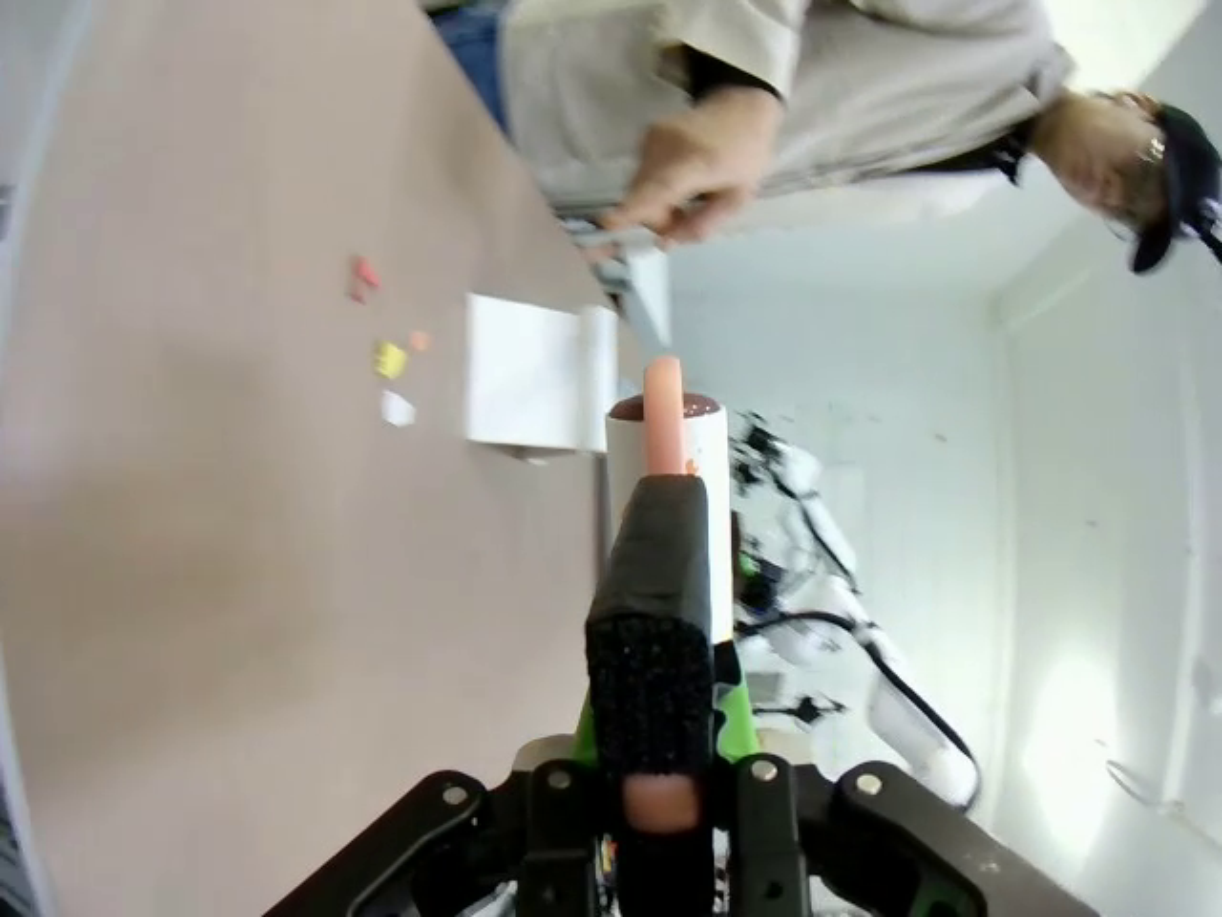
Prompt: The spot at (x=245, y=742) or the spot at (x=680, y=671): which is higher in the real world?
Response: spot at (x=680, y=671)

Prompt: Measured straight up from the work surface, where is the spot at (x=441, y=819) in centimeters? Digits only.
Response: 14.0

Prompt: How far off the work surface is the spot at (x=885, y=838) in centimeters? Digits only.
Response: 20.7

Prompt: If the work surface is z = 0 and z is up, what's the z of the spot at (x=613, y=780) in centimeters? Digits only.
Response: 16.3

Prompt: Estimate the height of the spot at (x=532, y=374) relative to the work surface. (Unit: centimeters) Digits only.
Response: 3.8

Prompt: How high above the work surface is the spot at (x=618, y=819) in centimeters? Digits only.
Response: 16.4

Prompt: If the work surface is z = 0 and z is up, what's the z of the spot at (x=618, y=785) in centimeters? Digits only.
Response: 16.4

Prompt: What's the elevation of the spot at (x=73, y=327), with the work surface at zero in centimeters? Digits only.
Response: 0.0

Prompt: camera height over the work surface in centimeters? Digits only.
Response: 18.4

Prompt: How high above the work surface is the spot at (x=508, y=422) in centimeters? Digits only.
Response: 2.5

